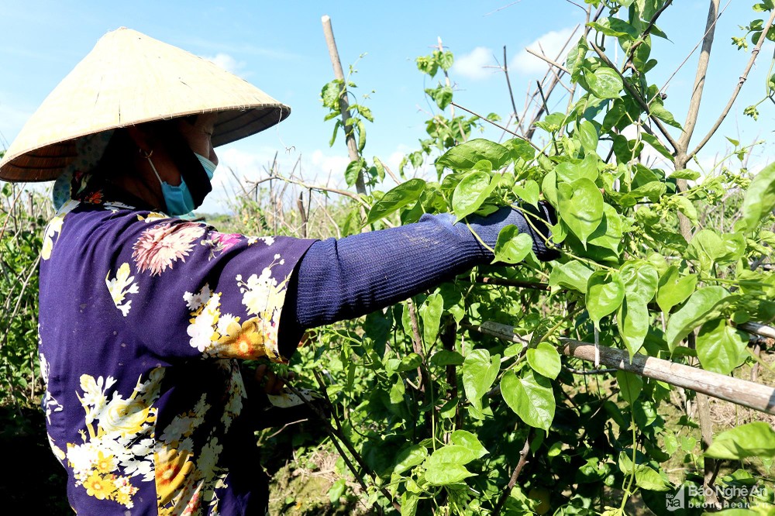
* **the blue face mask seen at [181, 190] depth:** 102.7 centimeters
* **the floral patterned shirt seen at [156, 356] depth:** 87.9 centimeters
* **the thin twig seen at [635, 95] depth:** 91.7 centimeters
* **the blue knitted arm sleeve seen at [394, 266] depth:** 79.7 centimeters
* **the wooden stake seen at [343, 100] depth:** 135.7 centimeters
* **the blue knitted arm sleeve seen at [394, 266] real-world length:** 35.0 centimeters
